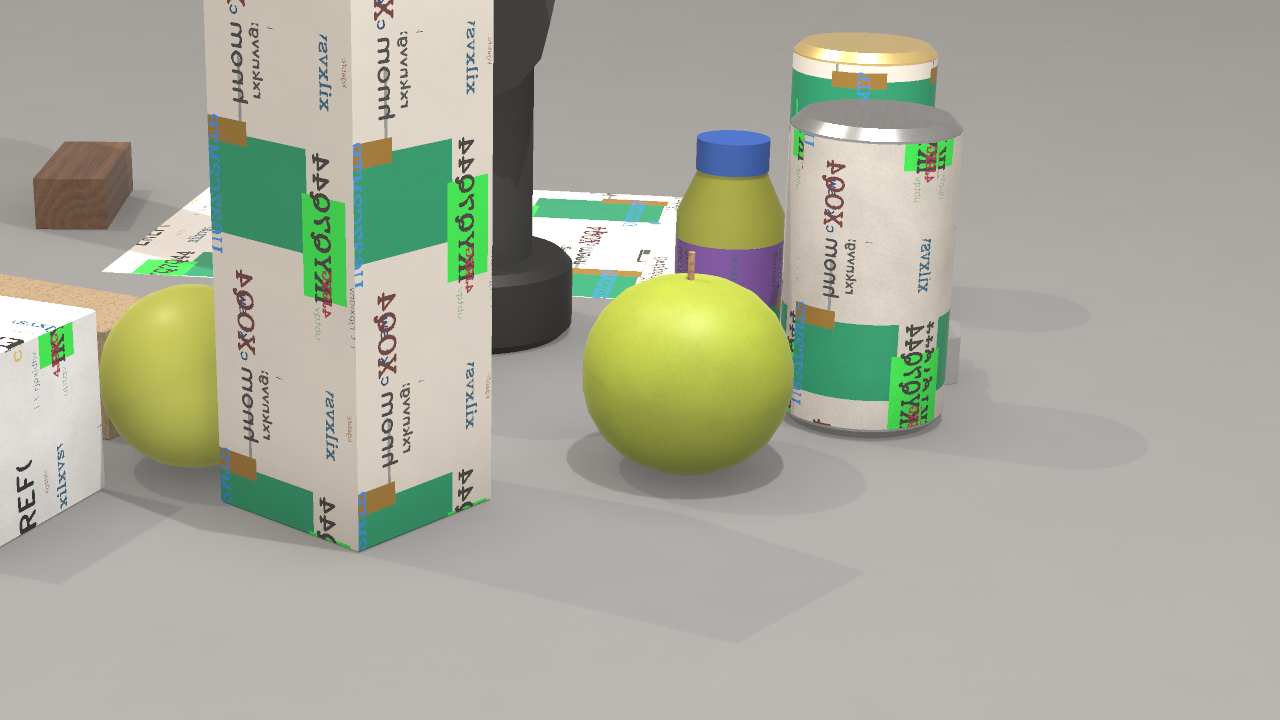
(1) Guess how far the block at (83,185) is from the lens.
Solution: 43.2 inches
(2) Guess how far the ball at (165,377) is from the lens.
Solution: 29.4 inches
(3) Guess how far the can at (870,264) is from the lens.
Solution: 31.8 inches
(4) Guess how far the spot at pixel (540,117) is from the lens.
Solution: 55.5 inches
